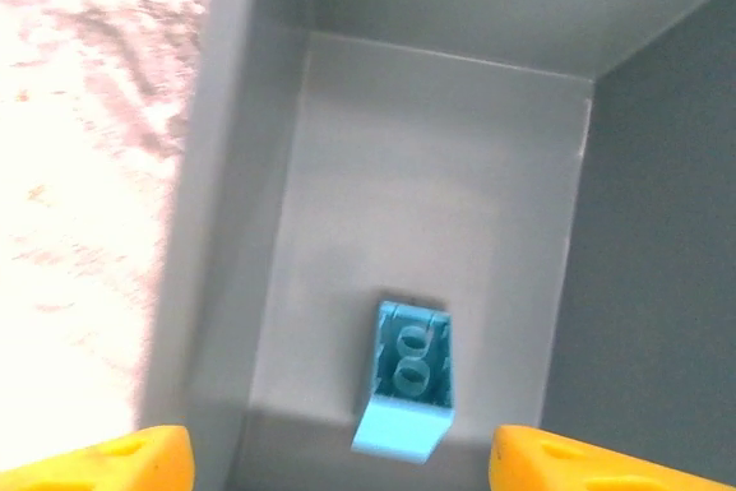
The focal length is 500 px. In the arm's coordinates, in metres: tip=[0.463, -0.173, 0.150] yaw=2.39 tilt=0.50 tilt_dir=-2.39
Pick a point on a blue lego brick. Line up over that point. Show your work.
Blue lego brick: pixel (408, 412)
Spot straight below the gripper: (330, 362)
Error right in the image ≈ 0.027 m
Error up in the image ≈ -0.013 m
Image right, in the arm's axes = (cos(yaw), sin(yaw)) = (cos(2.39), sin(2.39)) = (-0.731, 0.683)
Image up, in the arm's axes = (-sin(yaw), cos(yaw)) = (-0.683, -0.731)
Move = error right × image right + error up × image up = 0.027 × (-0.731, 0.683) + (-0.013) × (-0.683, -0.731) = (-0.011, 0.028) m
Goal = tip + move = (0.463, -0.173) + (-0.011, 0.028) = (0.452, -0.145) m
Length of the move = √((-0.011)² + 0.028²) = 0.030 m
Lined up before moving (within 0.02 m)? 0.030 ≥ 0.02, so no
